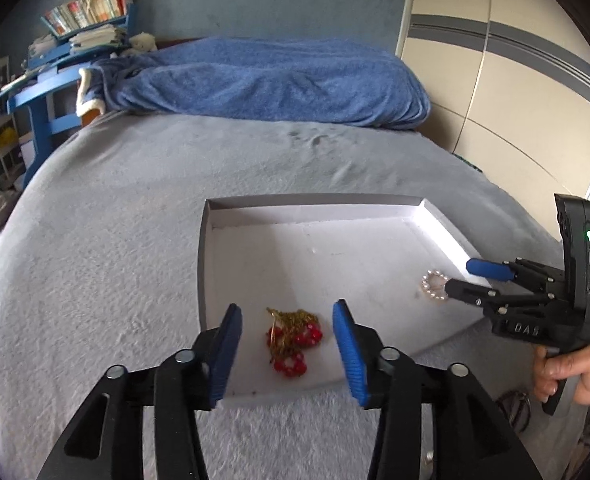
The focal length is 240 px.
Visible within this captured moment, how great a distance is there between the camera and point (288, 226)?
0.27m

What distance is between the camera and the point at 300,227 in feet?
0.89

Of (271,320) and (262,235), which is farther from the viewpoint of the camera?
(262,235)

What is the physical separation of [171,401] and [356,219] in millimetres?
284

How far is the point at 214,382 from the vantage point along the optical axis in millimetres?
68

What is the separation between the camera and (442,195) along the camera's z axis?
17.58 inches

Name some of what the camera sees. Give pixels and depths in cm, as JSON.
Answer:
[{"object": "shallow white foam tray", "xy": [328, 208], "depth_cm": 28.1}, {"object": "round pearl hair clip", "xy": [433, 285], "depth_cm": 22.6}, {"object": "blue blanket", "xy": [272, 81], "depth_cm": 71.4}]

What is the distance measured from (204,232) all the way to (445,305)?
24.8cm

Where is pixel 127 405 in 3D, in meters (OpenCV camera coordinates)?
(-0.052, 0.051, 0.049)

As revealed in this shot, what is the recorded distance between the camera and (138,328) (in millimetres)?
152

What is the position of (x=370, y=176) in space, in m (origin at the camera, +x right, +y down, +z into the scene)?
(0.146, -0.123, 0.447)

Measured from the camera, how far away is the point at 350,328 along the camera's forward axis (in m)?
0.09

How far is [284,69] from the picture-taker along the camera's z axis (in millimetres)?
755

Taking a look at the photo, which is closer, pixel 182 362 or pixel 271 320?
pixel 182 362

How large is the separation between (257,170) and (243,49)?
815 millimetres

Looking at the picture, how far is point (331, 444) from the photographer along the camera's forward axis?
113 mm

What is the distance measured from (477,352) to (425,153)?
2.348 feet

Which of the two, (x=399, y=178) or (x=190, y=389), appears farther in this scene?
(x=399, y=178)
